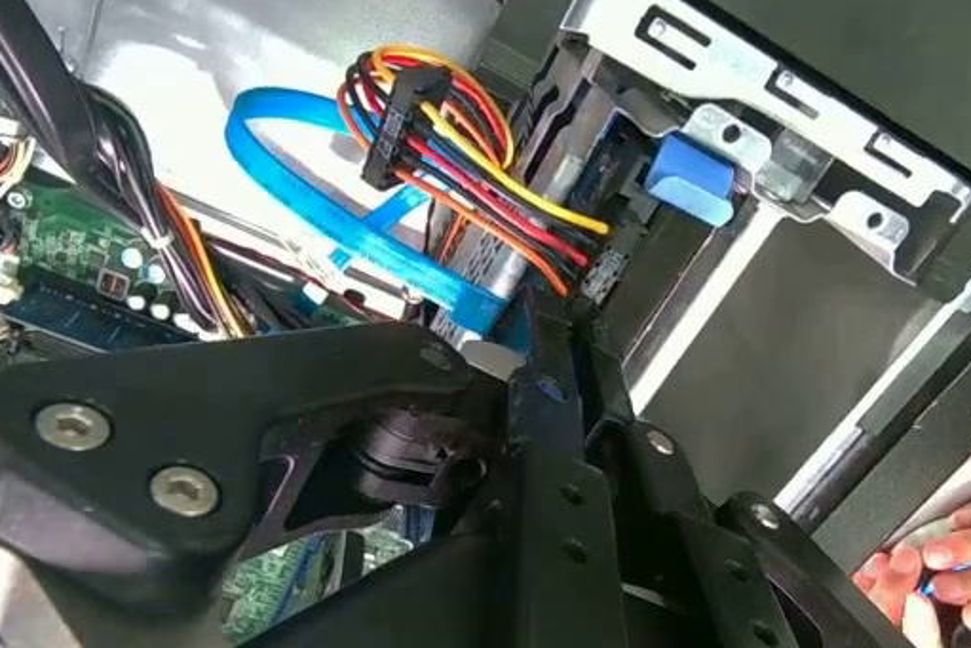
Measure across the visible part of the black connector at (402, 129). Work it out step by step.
True size ≈ 2.5 cm
Edges: (378, 186), (430, 66)
Size in the image = √((430 - 378)² + (186 - 66)²) = 131 px
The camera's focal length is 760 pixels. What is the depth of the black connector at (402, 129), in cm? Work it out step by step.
Depth = focal length × true size / size in the image = 760 × 2.5 / 131 = 14.5 cm
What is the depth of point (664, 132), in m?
0.138
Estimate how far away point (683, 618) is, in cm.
8.9
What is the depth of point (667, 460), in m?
0.121
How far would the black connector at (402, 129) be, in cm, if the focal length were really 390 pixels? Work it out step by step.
Depth = focal length × true size / size in the image = 390 × 2.5 / 131 = 7.4 cm
